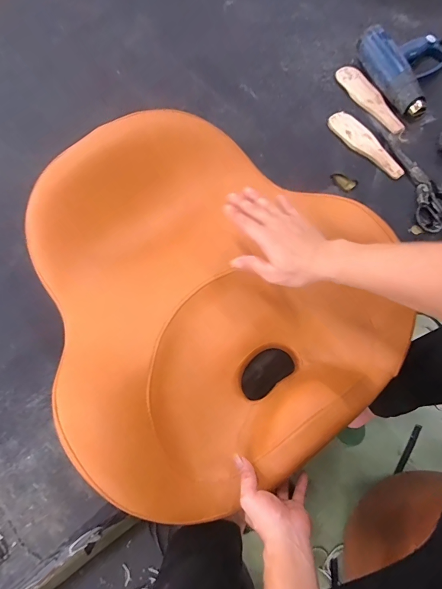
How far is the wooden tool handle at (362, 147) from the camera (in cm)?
75.3
